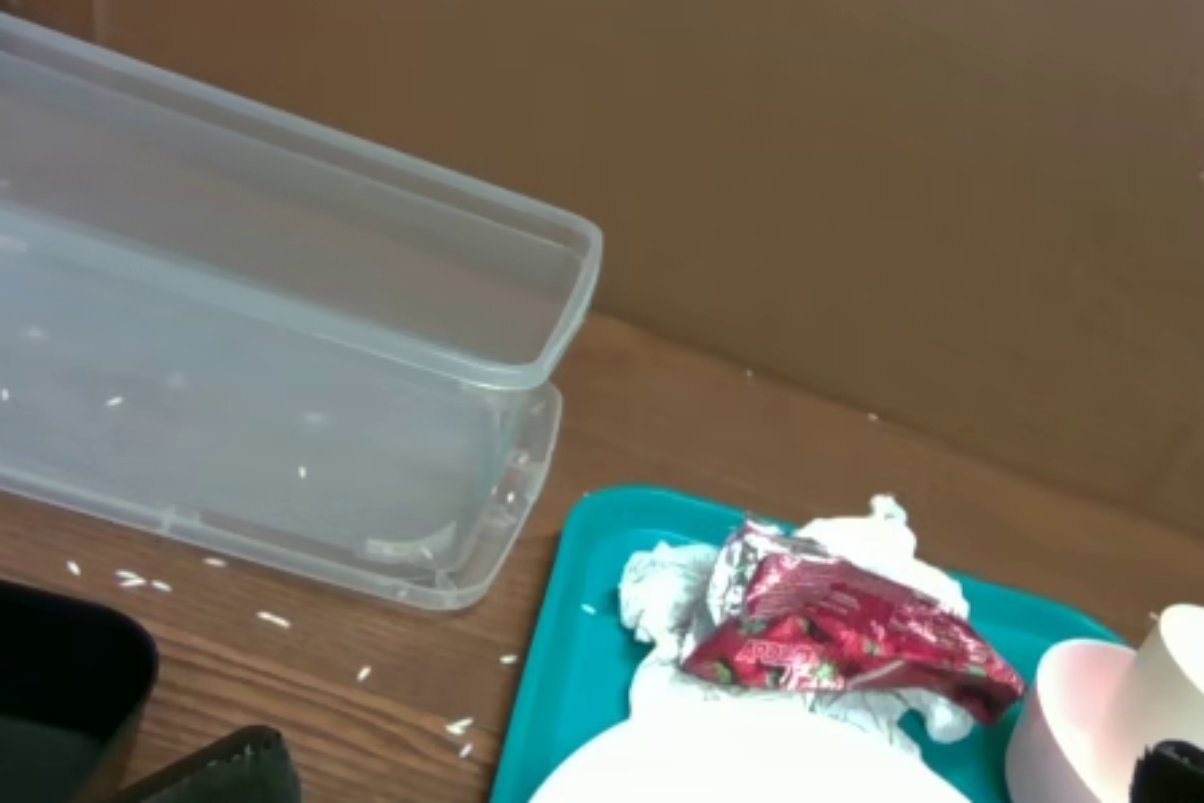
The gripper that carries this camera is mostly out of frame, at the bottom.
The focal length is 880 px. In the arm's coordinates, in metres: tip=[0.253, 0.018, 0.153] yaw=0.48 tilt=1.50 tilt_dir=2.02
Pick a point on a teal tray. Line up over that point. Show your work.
Teal tray: pixel (587, 653)
Spot straight below the gripper: below the image
Offset right in the image ≈ 0.008 m
Offset up in the image ≈ 0.185 m
Image right, in the arm's axes = (cos(yaw), sin(yaw)) = (cos(0.48), sin(0.48)) = (0.887, 0.462)
Image up, in the arm's axes = (-sin(yaw), cos(yaw)) = (-0.462, 0.887)
Move = offset right × image right + offset up × image up = 0.008 × (0.887, 0.462) + 0.185 × (-0.462, 0.887) = (-0.078, 0.168) m
Target = tip + move = (0.253, 0.018) + (-0.078, 0.168) = (0.175, 0.186) m
Length of the move = √((-0.078)² + 0.168²) = 0.185 m
Lined up before moving (within 0.02 m)? 0.185 ≥ 0.02, so no
